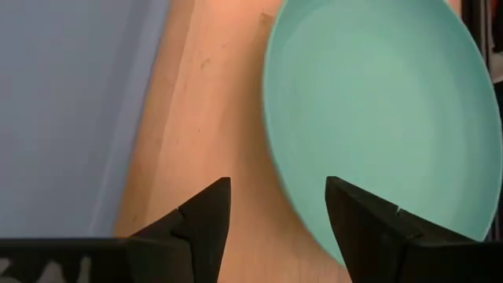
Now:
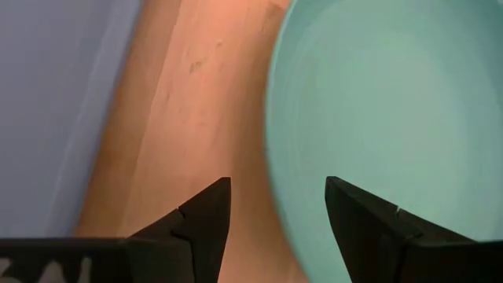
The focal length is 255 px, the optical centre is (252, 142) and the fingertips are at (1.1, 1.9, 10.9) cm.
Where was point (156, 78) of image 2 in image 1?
[175, 78]
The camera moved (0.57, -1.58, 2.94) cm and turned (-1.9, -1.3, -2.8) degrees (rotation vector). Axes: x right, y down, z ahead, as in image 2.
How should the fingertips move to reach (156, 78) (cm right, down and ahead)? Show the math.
In image 1: (175, 78)
Lens distortion: small
With the camera's turn undone = (175, 78) rotated by (1.9, 1.3, 2.8) degrees = (184, 66)
Parallax in x = 184 - 156 = 28 px
Pixels from centre = 184 - 252 = -68 px
Depth = (focal length * move right - pixels from centre * move ahead) / parallax = (255 * 0.57 - (-68) * 2.94) / 28 = (145.35 - (-199.92)) / 28 = 345.27 / 28 = 12.3 cm
Right of the camera = (x - centre x) * depth / focal length = (156 - 252) * 12.3 / 255 = -4.6 cm
Down from the camera = (y - centre y) * depth / focal length = (78 - 142) * 12.3 / 255 = -3.1 cm
Offset = (right, down, depth) - fingertips = (-4.6, -3.1, 12.3) - (1.1, 1.9, 10.9) = (-5.7, -5.0, 1.4) cm
Would the fingertips close on that exact spot? no
